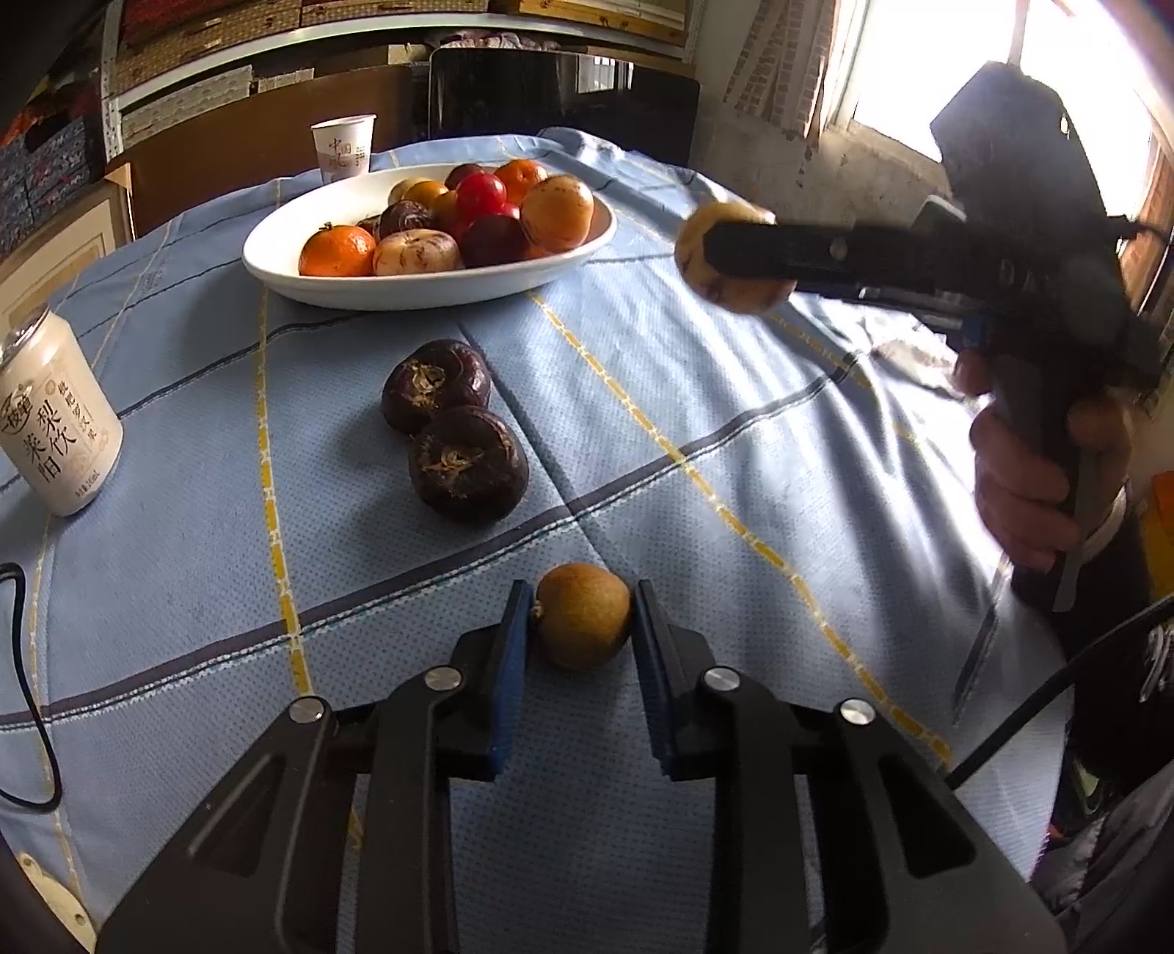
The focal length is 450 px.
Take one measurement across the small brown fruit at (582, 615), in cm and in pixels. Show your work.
Physical size ≈ 3.0 cm
Opposite edges: (582, 562), (582, 671)
Apparent size = 671 - 562 = 109 px
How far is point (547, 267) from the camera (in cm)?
20.8
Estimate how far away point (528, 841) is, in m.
0.091
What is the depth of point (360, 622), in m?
0.123
